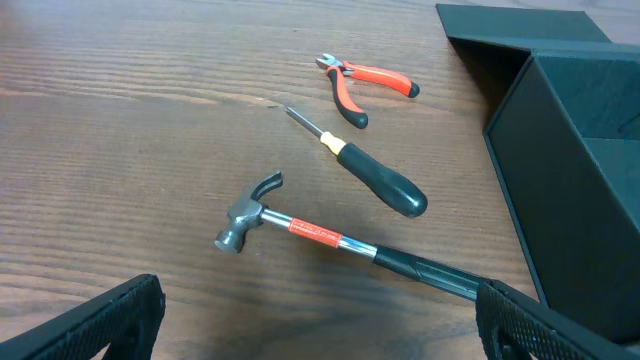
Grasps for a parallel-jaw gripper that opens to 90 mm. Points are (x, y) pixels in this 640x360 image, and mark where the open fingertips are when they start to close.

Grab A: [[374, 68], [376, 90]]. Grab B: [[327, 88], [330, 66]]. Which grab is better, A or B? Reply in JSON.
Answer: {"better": "A", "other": "too_narrow"}

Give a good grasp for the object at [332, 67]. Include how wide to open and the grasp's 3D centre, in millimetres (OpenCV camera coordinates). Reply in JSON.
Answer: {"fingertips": [[314, 73], [356, 87]], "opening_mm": 45, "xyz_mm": [12, -99, 319]}

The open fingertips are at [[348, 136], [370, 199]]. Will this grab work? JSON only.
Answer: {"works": false, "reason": "slips"}

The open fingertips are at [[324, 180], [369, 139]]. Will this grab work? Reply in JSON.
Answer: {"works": true}

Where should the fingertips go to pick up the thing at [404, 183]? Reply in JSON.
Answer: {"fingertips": [[348, 202], [395, 157]]}

